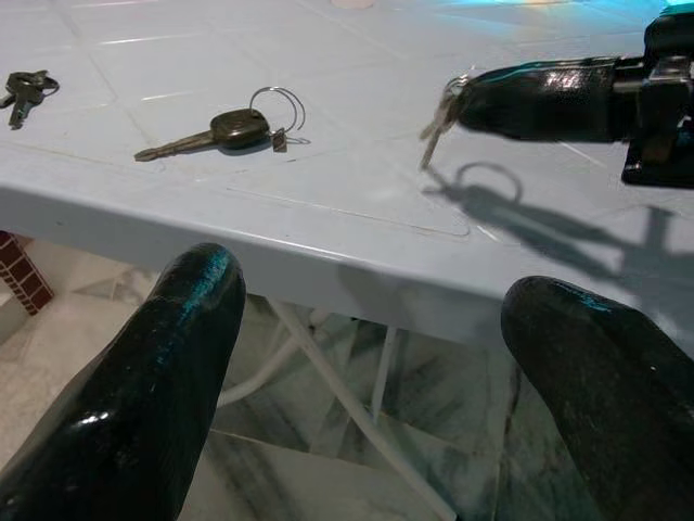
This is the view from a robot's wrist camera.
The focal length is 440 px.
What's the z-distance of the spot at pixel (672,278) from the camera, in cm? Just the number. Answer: 19.8
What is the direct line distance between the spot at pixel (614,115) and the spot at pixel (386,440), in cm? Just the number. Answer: 71.4
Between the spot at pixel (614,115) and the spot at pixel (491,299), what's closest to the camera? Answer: spot at pixel (614,115)
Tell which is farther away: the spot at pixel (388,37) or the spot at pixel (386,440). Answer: spot at pixel (386,440)
